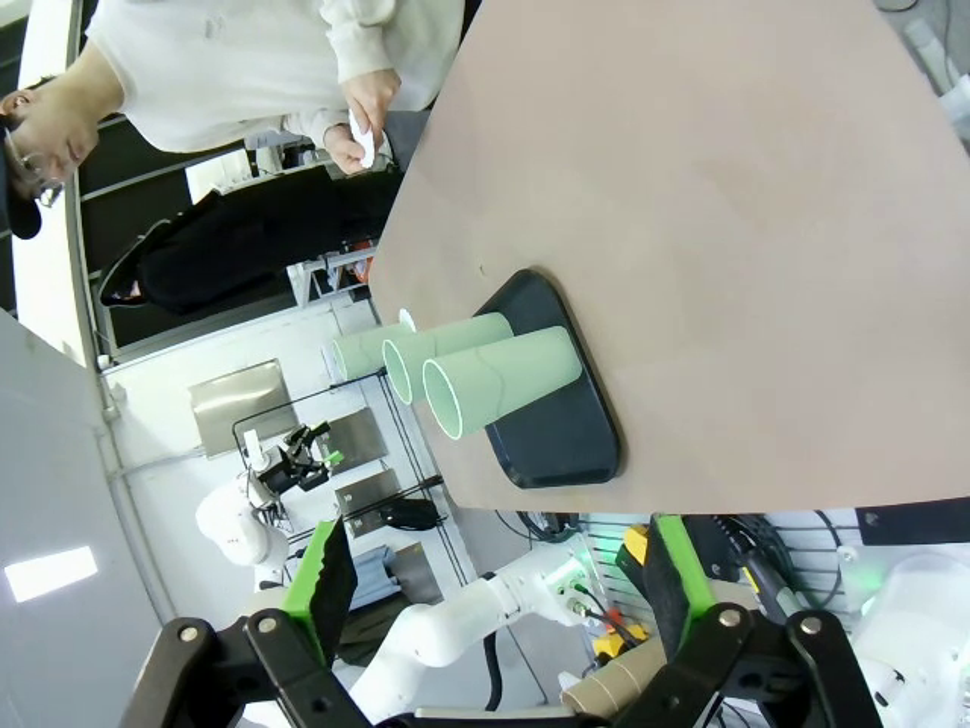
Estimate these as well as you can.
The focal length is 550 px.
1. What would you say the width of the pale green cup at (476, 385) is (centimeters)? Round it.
7 cm
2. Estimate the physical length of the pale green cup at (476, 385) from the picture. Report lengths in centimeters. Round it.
17 cm
